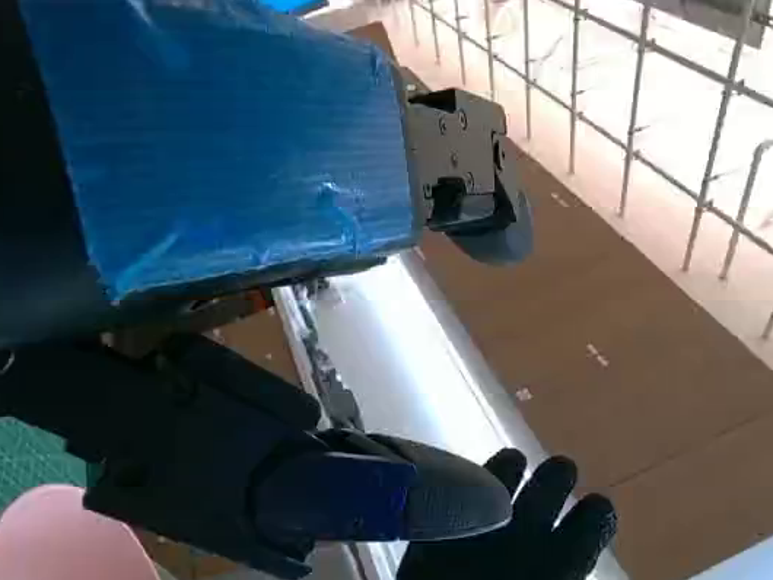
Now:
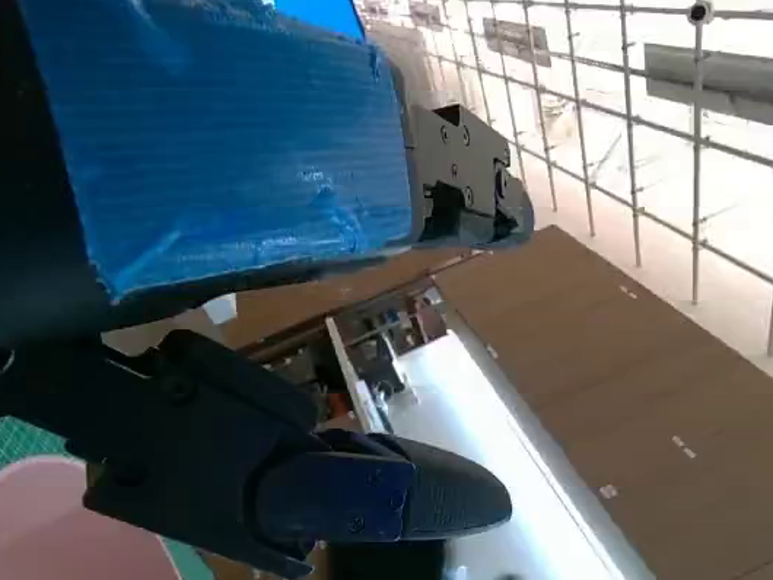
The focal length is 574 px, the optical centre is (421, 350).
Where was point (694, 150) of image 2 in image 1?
[638, 53]
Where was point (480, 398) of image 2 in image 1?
[405, 300]
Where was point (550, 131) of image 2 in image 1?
[494, 19]
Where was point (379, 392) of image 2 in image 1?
[302, 289]
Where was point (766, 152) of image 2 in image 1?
[707, 62]
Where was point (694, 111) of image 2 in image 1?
[643, 10]
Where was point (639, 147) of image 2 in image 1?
[584, 45]
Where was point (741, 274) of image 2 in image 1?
[668, 188]
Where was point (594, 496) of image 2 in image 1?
[510, 398]
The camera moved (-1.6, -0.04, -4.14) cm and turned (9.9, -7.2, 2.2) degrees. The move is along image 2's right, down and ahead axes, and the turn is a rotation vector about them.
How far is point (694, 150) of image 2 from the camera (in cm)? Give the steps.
In image 1: (638, 53)
Lens distortion: small
With the camera's turn undone = (638, 53) rotated by (-9.9, 7.2, -2.2) degrees = (696, 148)
Parallax in x = 696 - 694 = 2 px, too small to triangulate
Depth by eye ~ 314.0 cm
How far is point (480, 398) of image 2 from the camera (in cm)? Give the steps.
In image 1: (405, 300)
Lens distortion: small
With the camera's turn undone = (405, 300) rotated by (-9.9, 7.2, -2.2) degrees = (477, 399)
Parallax in x = 477 - 480 = -3 px, too small to triangulate
Depth by eye ~ 304.3 cm
